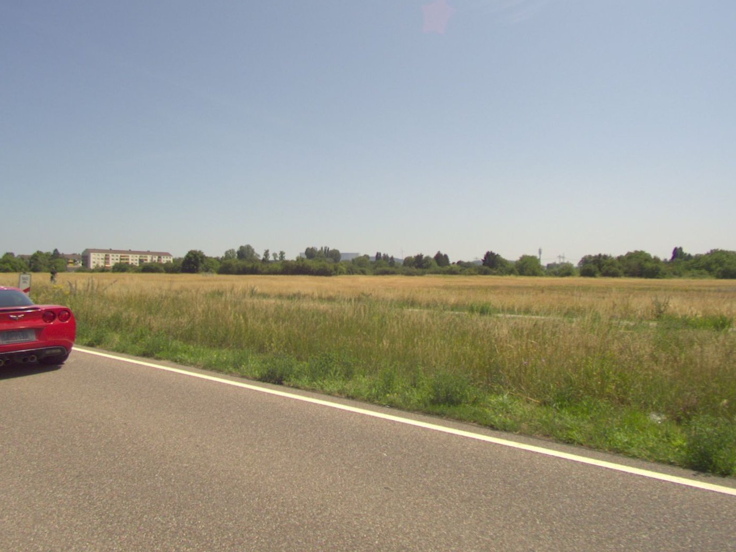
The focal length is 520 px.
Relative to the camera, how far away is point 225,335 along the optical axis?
9361 millimetres

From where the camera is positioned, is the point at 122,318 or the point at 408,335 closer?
the point at 408,335

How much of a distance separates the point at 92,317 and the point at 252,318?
14.5 feet

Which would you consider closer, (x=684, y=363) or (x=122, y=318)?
(x=684, y=363)

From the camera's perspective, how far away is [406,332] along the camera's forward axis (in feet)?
30.1

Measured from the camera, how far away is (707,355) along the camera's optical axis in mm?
7535

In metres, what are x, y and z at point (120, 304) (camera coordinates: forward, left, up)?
(13.43, 6.64, -0.75)

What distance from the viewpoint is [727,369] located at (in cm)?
620

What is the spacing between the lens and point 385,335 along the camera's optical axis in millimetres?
9055

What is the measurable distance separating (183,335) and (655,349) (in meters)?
7.85

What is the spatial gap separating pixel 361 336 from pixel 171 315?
15.2 ft

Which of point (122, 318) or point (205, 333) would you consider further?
point (122, 318)

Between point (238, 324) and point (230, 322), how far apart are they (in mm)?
388

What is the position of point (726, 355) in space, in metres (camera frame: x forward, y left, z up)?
(6.03, -3.74, -0.81)

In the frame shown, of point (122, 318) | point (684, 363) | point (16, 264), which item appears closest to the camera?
point (684, 363)

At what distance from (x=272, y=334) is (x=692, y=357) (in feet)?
19.7

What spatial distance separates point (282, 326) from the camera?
898 centimetres

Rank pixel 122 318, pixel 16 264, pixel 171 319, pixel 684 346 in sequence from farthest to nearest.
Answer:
pixel 16 264 > pixel 122 318 > pixel 171 319 > pixel 684 346

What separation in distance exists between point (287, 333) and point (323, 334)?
2.13 feet

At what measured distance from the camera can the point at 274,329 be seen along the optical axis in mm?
8766

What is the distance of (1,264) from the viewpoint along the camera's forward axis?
1267cm

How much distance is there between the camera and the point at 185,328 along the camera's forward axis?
1007 centimetres

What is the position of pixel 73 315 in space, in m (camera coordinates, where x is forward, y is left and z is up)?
(6.02, 3.57, -0.47)
